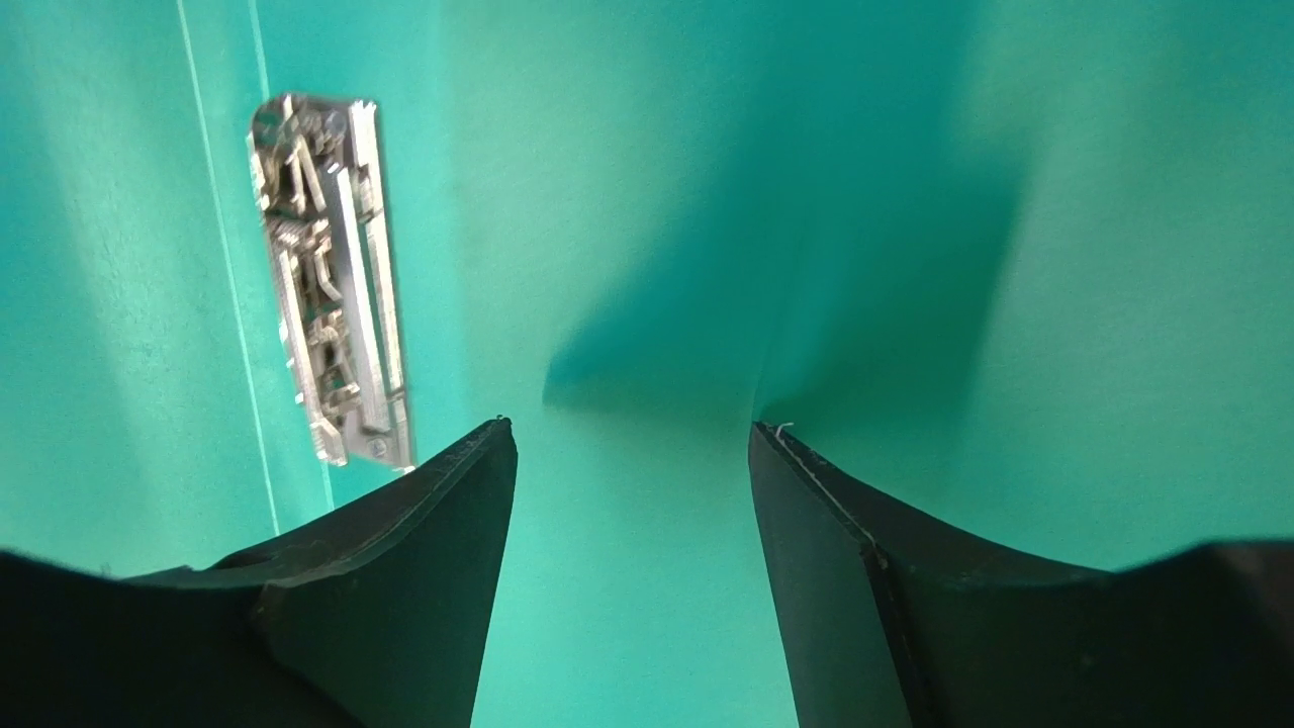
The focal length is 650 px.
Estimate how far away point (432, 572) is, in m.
0.091
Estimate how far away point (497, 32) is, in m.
0.129
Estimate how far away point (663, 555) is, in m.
0.169
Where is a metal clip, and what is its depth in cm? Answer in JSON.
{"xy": [311, 140], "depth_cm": 15.0}
